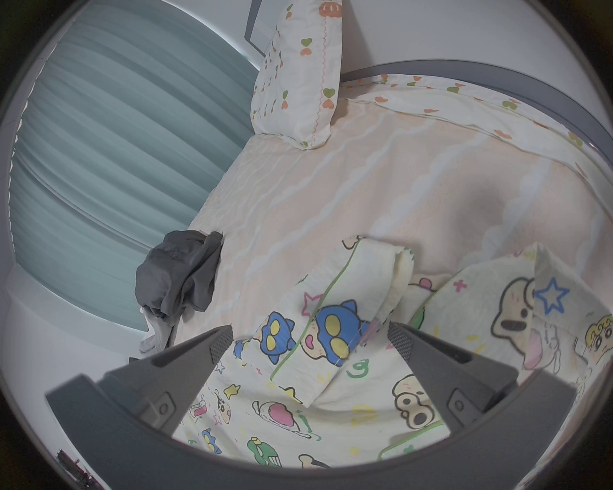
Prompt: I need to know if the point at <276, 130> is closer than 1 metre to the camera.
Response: yes

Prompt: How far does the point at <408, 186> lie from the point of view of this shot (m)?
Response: approximately 0.137 metres

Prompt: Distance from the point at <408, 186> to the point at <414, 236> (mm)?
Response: approximately 53 millimetres

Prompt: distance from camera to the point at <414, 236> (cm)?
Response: approximately 11.9 centimetres

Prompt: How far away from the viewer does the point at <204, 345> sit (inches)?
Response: approximately 2.4 inches

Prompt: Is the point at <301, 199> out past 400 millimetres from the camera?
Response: no

